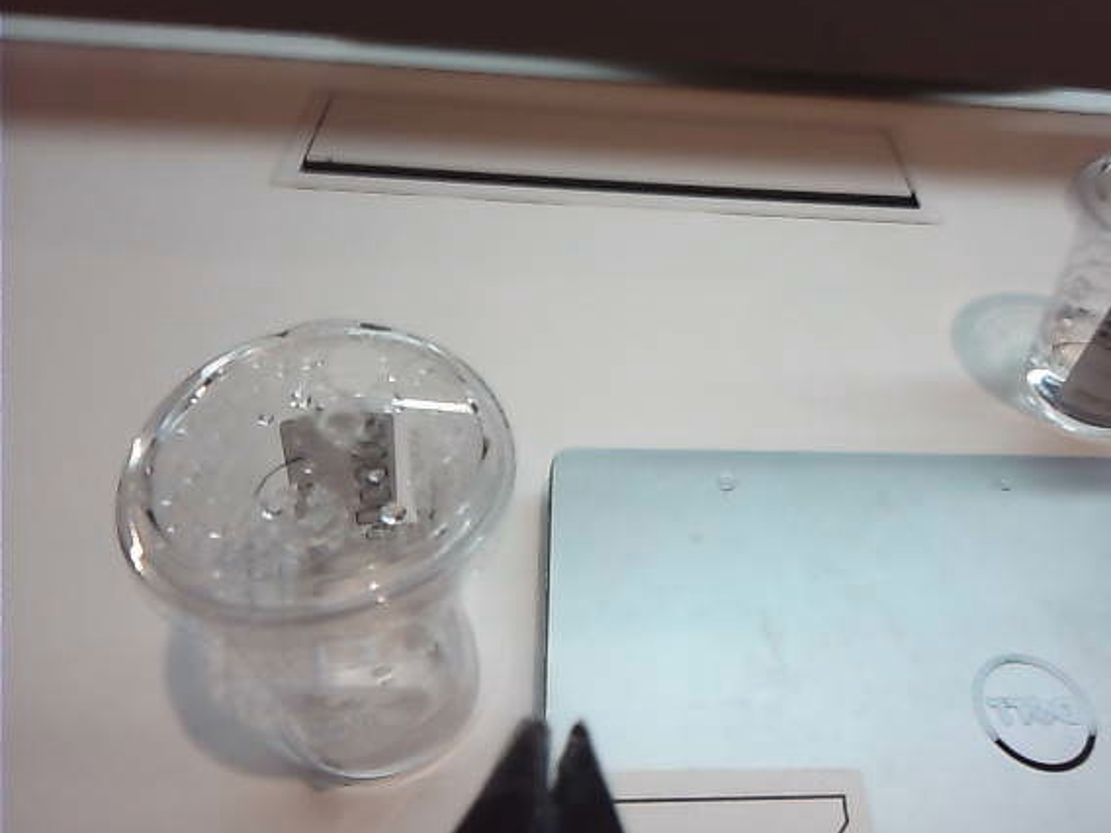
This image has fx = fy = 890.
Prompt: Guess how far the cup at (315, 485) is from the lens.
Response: I'd estimate 21.4 cm.

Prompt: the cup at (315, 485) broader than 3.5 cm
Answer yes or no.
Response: yes

